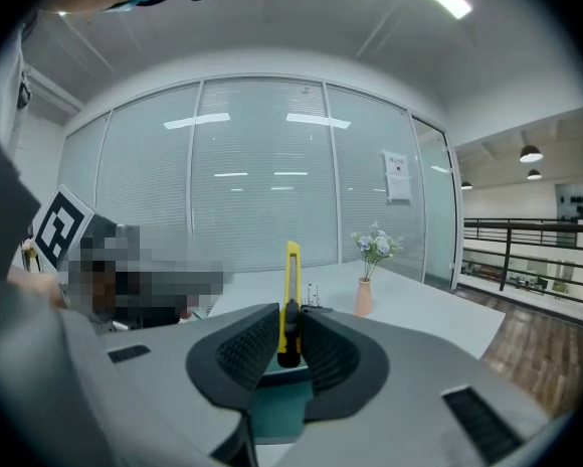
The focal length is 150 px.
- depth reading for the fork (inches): not in this picture
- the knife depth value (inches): 5
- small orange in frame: NO
